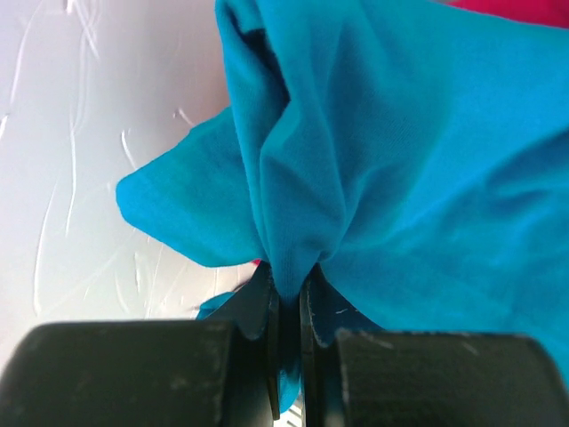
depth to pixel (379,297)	181 mm
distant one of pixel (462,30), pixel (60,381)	pixel (462,30)
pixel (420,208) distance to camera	168 mm
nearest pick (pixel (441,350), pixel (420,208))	pixel (441,350)
